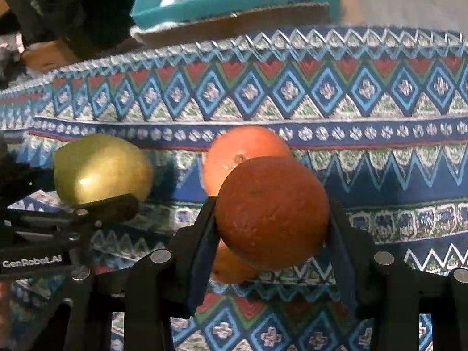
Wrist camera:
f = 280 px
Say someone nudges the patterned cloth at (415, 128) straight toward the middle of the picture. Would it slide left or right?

left

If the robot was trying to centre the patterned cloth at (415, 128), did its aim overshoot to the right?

no

